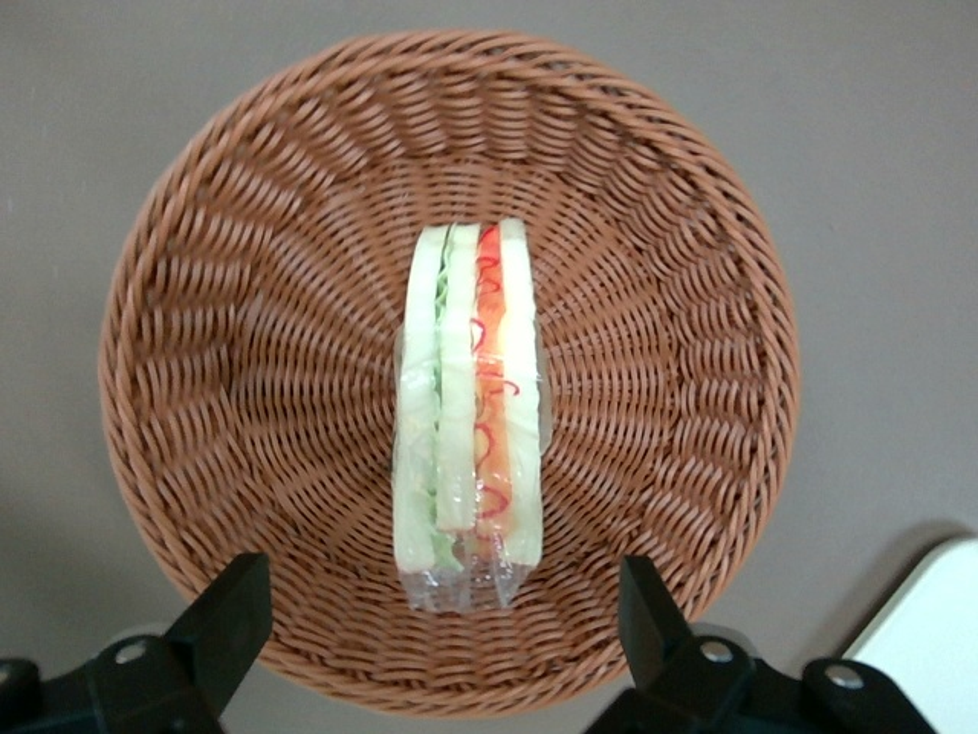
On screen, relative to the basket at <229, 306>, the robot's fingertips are lower.
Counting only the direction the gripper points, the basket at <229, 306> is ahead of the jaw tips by 12.8 centimetres.
